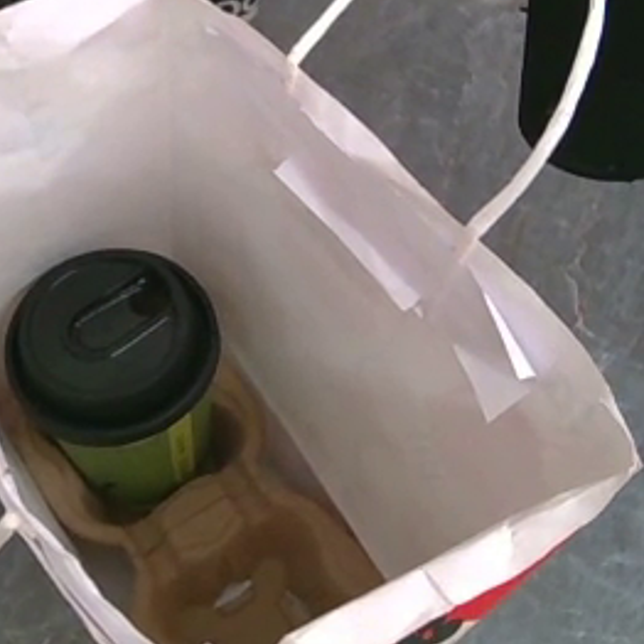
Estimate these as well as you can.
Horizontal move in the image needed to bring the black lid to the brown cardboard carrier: right.
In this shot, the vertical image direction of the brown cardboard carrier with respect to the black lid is down.
